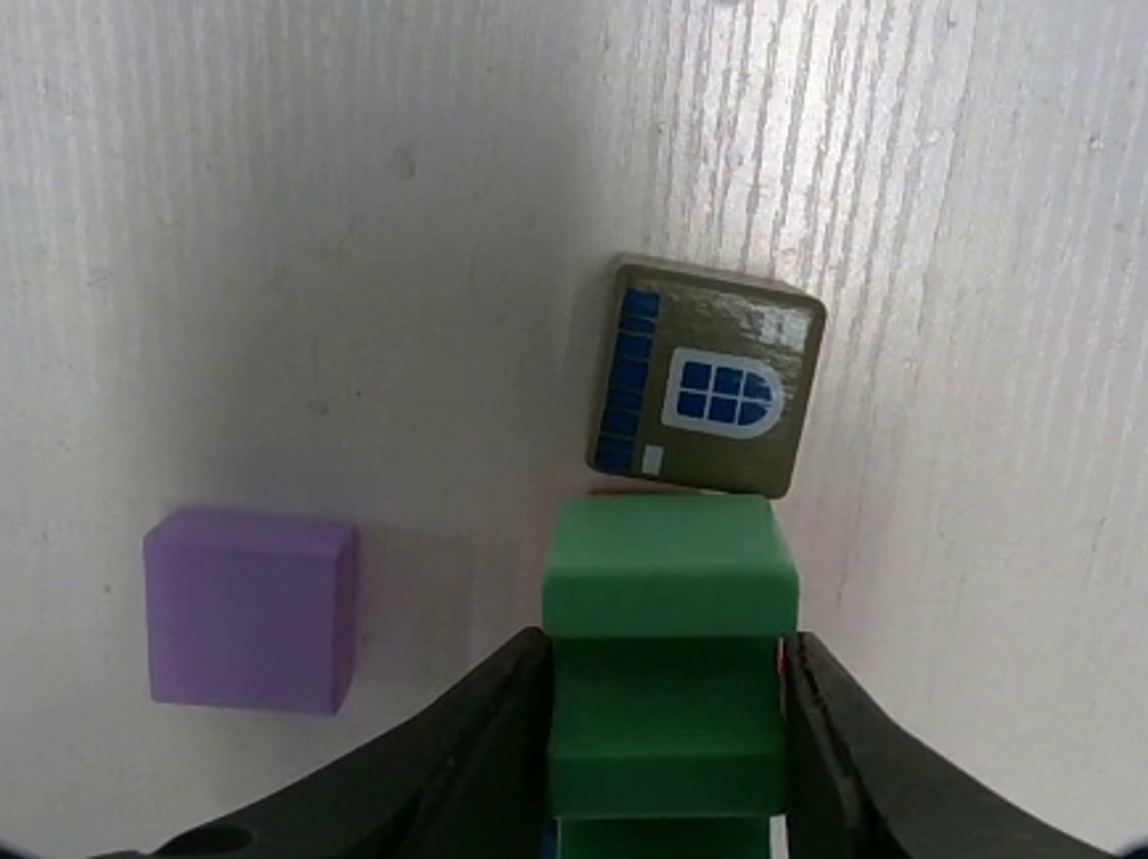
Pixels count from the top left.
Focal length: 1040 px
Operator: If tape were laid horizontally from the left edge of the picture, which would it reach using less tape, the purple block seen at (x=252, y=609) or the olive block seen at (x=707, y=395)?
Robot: the purple block
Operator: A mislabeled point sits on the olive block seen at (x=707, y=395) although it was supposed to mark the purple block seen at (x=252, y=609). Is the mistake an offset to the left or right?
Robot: right
